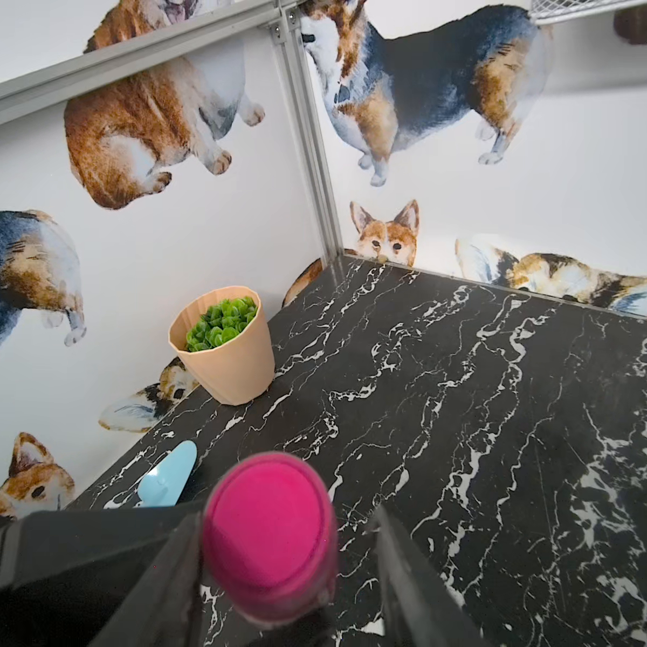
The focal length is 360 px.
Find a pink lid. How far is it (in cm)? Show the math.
Location: (270, 524)
Edges: (202, 537), (335, 537)
Size in the image = 335 - 202 = 133 px
Real size: about 3.1 cm
Depth = focal length * real size / size in the image = 360 * 3.1 / 133 = 8.4 cm
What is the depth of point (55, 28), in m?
0.398
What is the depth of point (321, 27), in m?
0.547
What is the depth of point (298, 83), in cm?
59.7
